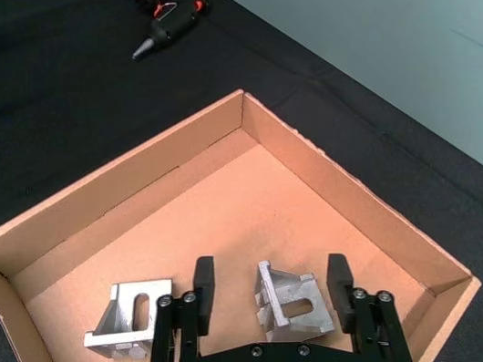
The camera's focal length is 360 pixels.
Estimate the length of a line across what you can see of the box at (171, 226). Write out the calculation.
Real size ≈ 23.9 cm
Edge pixels: (1, 227), (412, 225)
Size in the image = sqrt((412 - 1)^2 + (227 - 225)^2) = 411 px
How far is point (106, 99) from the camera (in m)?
0.32
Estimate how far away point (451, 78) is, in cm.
55.5
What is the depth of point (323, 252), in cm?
24.2
